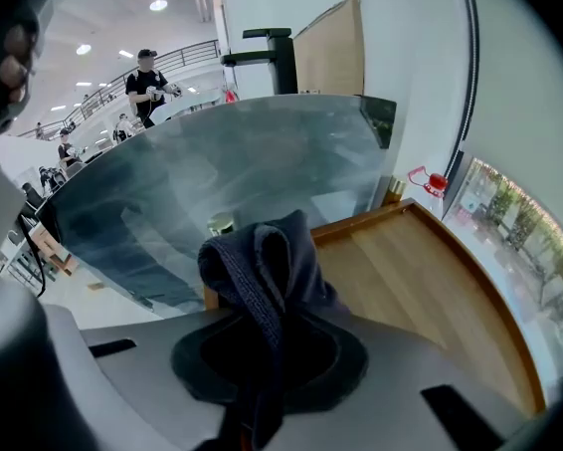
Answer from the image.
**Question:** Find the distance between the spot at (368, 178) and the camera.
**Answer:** Maybe 0.192 m.

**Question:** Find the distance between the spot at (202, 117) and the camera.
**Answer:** Maybe 0.099 m.

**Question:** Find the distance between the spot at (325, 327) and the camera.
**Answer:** Maybe 0.064 m.

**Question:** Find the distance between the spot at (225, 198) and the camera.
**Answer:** Maybe 0.152 m.

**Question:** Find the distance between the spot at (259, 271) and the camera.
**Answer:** Maybe 0.084 m.

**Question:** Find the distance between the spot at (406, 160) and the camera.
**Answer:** Maybe 0.196 m.

